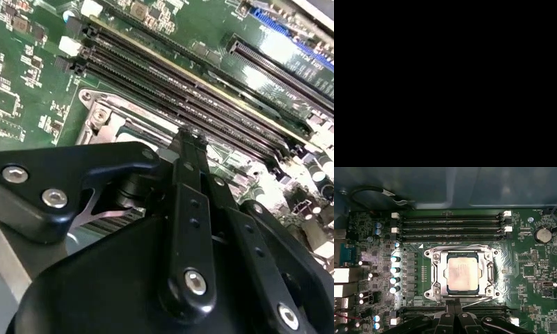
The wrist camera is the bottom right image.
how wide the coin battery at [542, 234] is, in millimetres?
23 mm, roughly.
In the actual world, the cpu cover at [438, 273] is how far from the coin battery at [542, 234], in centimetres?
15.0 cm or so.
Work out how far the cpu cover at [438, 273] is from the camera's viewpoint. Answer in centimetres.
18.3 cm from the camera.
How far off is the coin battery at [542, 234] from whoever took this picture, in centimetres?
About 18.7 cm.
